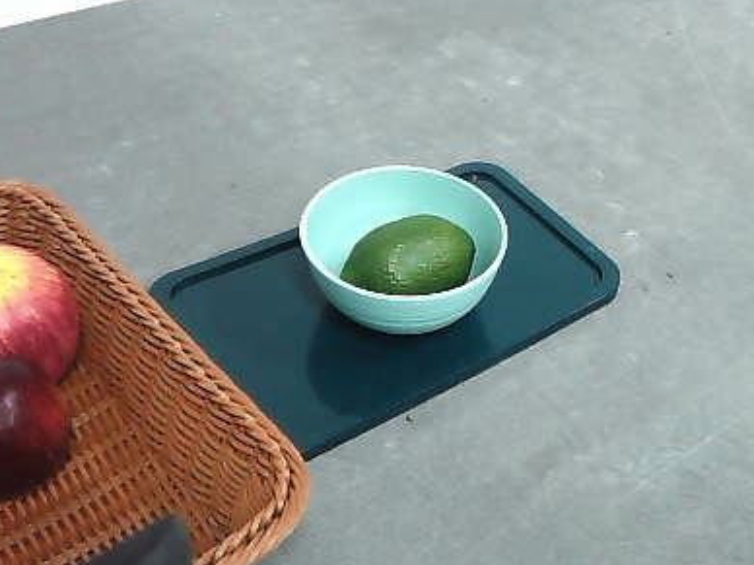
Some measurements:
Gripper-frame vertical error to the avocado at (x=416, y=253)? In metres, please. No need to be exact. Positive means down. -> 0.07
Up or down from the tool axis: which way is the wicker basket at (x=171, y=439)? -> down
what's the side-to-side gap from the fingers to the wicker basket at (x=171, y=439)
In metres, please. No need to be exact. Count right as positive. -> -0.16
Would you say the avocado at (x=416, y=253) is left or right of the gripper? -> left
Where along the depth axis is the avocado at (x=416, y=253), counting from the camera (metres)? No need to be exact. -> 0.51
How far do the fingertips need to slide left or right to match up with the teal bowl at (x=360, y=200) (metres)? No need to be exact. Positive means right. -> -0.08
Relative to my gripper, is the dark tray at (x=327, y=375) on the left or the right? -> left
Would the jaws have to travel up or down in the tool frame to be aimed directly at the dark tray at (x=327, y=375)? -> down
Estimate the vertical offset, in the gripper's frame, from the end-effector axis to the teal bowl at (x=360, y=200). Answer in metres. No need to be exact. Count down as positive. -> 0.05
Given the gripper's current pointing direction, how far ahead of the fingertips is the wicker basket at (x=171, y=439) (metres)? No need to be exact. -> 0.28
